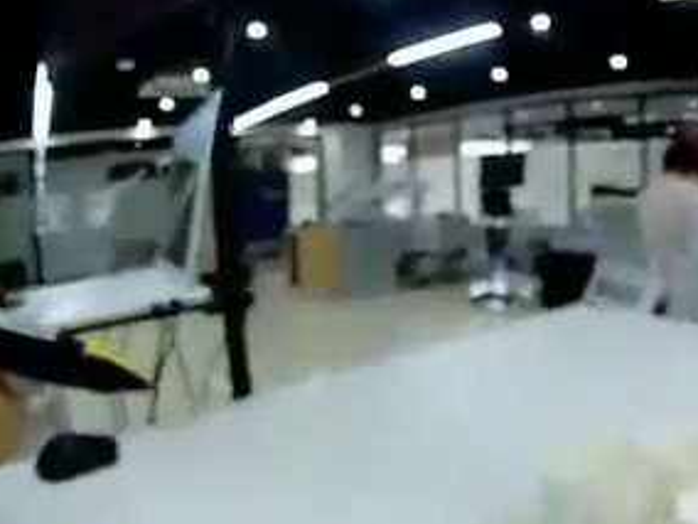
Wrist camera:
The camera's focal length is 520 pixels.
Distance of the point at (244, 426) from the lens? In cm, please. 58.0 cm.
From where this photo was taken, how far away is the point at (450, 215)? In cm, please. 598.3 cm.
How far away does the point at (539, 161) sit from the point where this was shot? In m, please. 5.928 m.
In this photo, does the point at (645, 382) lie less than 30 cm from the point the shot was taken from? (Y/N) N.
